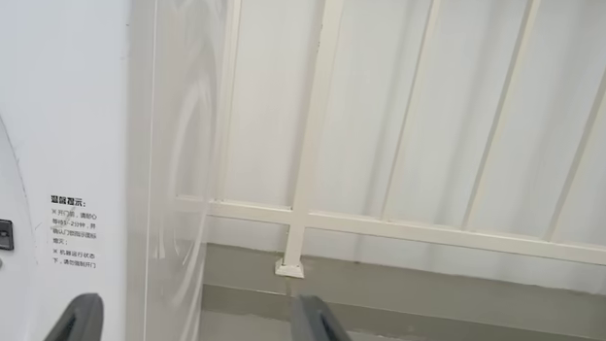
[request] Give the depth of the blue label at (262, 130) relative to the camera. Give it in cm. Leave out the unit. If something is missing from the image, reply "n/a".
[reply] n/a
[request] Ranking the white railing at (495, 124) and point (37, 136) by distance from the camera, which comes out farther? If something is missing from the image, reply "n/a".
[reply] white railing at (495, 124)
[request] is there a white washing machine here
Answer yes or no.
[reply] Yes
